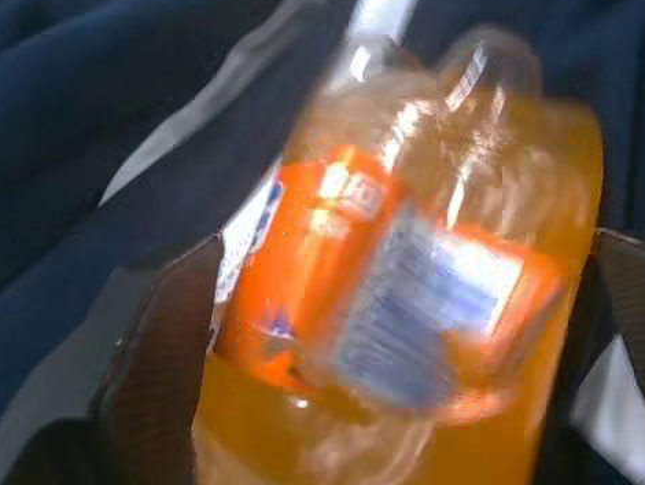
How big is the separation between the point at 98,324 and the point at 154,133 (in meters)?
0.104

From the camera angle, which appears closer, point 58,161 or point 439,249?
point 439,249

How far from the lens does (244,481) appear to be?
0.091 m

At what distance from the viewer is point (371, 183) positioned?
8.8cm

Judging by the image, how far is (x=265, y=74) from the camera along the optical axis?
160mm

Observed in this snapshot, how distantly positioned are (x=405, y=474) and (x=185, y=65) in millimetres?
125

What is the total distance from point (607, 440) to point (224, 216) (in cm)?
10.5

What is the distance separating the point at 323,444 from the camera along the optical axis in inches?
3.41

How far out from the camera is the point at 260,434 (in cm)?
8.9

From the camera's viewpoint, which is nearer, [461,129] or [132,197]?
[461,129]

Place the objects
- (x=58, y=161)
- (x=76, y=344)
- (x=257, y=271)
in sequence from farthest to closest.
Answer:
(x=58, y=161), (x=257, y=271), (x=76, y=344)

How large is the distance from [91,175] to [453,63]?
108mm

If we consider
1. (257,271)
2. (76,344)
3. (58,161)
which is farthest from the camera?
(58,161)

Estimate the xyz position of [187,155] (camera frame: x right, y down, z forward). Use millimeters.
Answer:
(-40, -26, 160)

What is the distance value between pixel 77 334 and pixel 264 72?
4.44 inches

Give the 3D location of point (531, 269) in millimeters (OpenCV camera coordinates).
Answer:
(33, 4, 84)

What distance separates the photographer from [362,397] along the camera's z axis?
0.277 ft

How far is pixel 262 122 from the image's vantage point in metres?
0.156

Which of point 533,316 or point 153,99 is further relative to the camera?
point 153,99

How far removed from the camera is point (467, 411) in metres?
0.084

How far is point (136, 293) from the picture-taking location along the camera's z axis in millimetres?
73

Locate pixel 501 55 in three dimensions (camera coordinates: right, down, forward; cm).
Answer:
(3.8, -3.9, 11.0)
